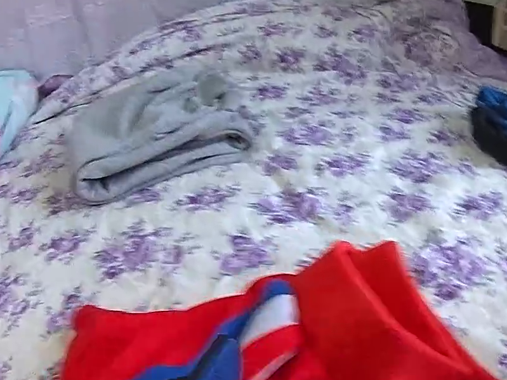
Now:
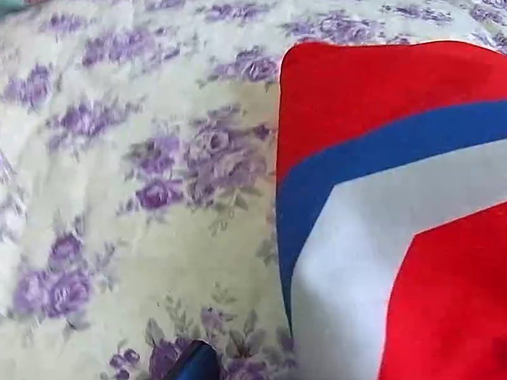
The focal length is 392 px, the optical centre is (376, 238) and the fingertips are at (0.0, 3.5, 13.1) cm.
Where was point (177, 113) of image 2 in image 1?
[30, 371]
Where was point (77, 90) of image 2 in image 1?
out of view
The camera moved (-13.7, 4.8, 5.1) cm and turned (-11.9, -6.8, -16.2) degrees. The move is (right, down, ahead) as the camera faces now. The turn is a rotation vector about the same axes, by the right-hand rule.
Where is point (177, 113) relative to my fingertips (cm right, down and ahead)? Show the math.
Same point in image 1: (30, 371)
Lens distortion: too large to triangulate
Depth ≈ 17.6 cm
Right of the camera ≈ -10.3 cm
Down from the camera ≈ -6.4 cm
From the fingertips = (right, down, depth) − fingertips = (-10.3, -6.4, 17.6) − (0.0, 3.5, 13.1) = (-10.3, -9.9, 4.5) cm
Between the fingers? no
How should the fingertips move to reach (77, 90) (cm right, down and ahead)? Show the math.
Same point in image 1: out of view, so can't triangulate
Depth ≈ 17.6 cm
Right of the camera ≈ -18.4 cm
Down from the camera ≈ -9.1 cm
From the fingertips = (right, down, depth) − fingertips = (-18.4, -9.1, 17.6) − (0.0, 3.5, 13.1) = (-18.4, -12.6, 4.5) cm
Between the fingers? no
